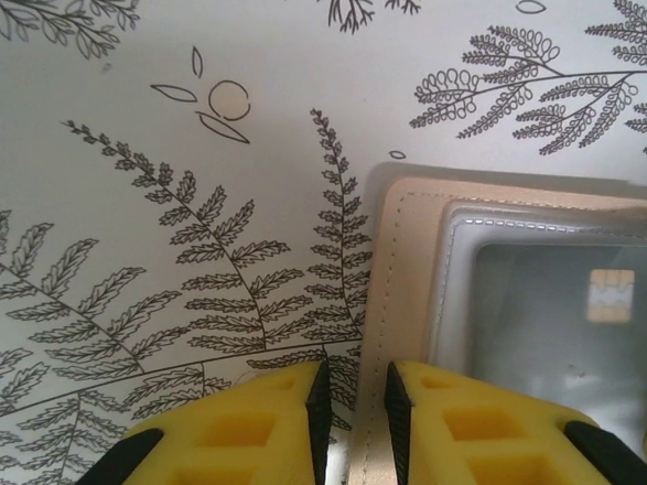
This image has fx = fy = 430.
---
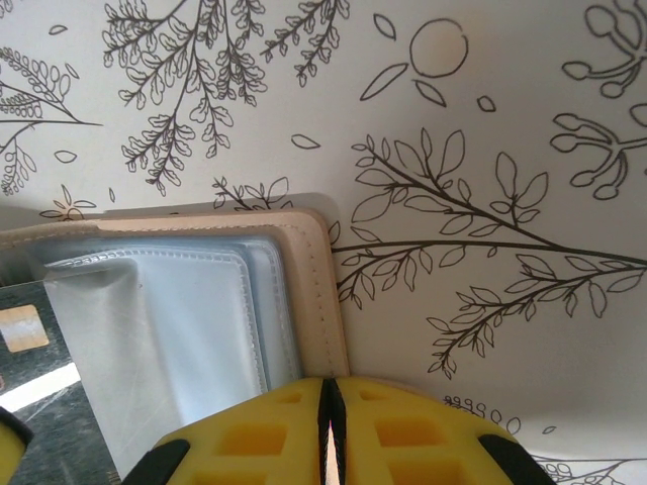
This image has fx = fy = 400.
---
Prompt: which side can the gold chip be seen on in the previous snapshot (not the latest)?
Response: right

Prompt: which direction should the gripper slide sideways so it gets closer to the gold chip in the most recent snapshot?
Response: left

